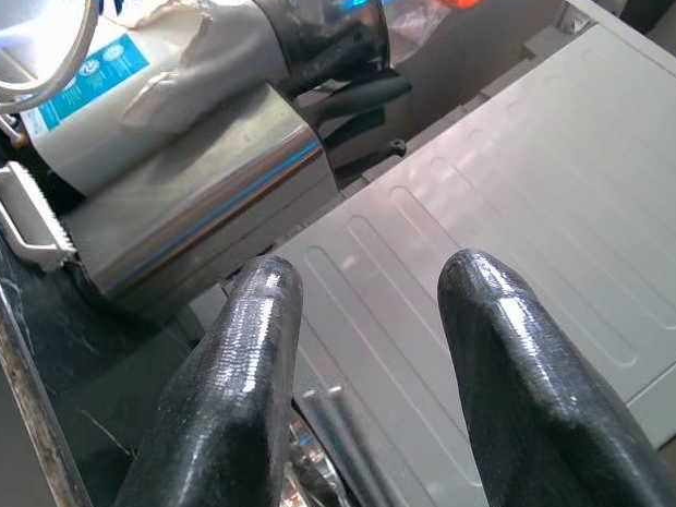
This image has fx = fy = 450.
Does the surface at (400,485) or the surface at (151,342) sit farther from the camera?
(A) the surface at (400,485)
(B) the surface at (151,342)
A
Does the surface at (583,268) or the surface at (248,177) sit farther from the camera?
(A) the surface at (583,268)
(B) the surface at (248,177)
A
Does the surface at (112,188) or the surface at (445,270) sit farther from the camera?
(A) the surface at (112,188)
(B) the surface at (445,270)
A
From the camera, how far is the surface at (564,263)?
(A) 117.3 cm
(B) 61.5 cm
B
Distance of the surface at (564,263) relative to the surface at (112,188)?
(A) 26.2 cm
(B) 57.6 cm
B
